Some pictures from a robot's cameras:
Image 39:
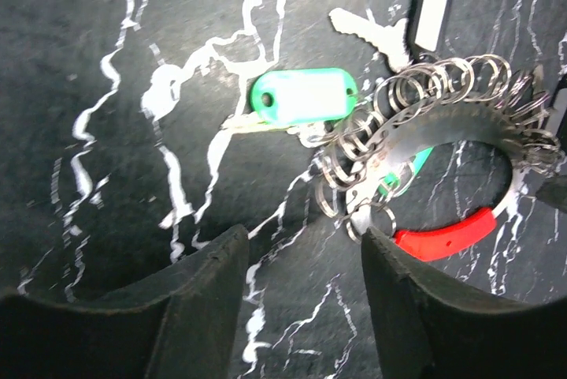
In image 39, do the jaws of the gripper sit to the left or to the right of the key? Left.
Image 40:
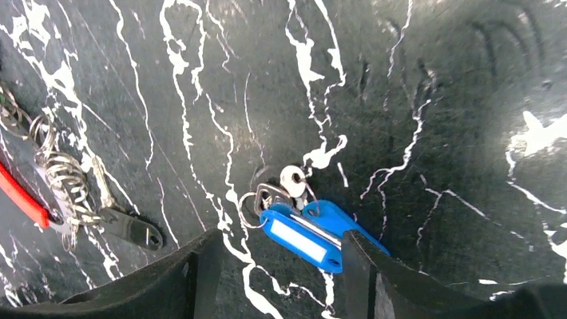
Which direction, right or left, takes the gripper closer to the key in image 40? Left.
